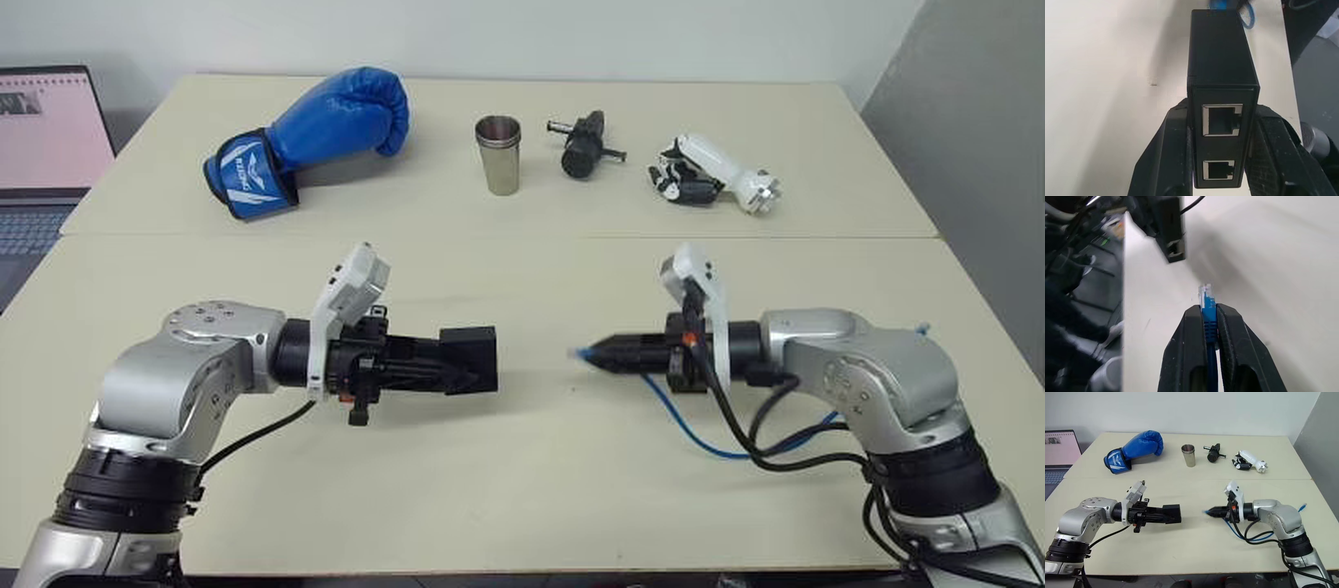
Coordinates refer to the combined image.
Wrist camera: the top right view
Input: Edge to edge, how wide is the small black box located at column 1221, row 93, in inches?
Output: 0.8 inches
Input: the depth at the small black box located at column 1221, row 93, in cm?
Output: 7.2 centimeters
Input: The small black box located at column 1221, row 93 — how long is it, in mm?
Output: 74 millimeters
